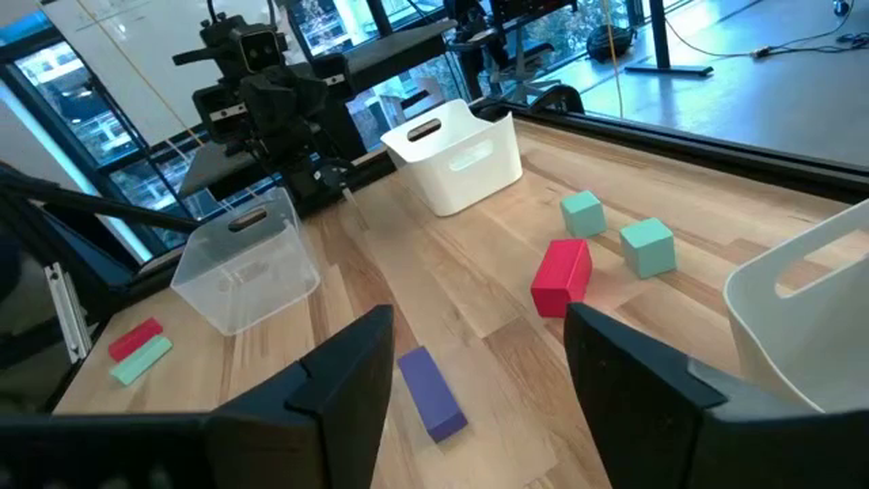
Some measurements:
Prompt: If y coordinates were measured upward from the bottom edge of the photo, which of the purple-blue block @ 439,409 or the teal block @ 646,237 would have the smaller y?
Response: the purple-blue block

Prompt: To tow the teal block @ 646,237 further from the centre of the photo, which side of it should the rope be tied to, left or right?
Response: right

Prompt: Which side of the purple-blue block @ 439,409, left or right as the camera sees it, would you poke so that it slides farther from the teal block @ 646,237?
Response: right

